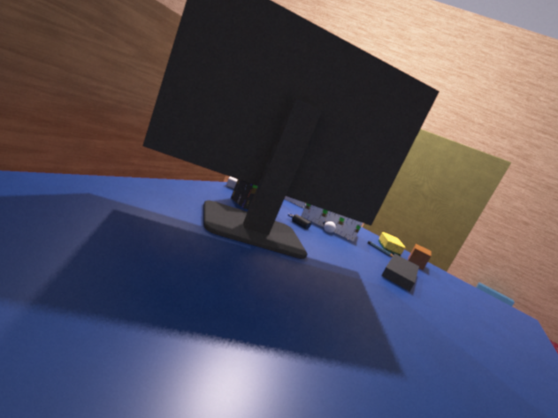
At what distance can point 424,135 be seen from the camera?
2.08m

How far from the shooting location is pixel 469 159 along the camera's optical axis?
1.98 m

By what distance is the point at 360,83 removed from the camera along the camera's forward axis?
0.67 m

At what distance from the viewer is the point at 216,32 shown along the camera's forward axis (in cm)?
58.7

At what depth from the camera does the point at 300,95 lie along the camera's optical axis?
0.65m

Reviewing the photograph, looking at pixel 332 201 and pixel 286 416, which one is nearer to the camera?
pixel 286 416

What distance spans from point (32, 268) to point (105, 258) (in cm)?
7.9

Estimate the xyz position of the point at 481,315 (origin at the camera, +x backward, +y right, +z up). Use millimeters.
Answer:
(-806, 479, -253)

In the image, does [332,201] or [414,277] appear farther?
[414,277]

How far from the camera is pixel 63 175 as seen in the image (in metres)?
0.60

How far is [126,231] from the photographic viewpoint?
0.51m

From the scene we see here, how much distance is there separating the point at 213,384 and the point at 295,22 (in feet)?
1.91

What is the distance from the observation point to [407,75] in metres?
0.68

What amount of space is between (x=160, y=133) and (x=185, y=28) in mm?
183

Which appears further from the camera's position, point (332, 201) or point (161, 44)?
point (161, 44)

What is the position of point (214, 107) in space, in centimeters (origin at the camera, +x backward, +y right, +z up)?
(-62.8, -11.8, 18.7)

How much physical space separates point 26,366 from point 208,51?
0.52 meters

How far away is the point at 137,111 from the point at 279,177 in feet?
1.86

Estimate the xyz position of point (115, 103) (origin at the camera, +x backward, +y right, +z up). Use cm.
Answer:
(-92.7, -44.3, 28.5)

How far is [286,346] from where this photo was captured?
40.1 cm

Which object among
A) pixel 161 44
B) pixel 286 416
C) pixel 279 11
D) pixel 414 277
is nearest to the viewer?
pixel 286 416

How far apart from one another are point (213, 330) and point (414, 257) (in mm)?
771

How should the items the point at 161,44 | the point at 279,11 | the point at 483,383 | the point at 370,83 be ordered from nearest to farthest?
1. the point at 483,383
2. the point at 279,11
3. the point at 370,83
4. the point at 161,44
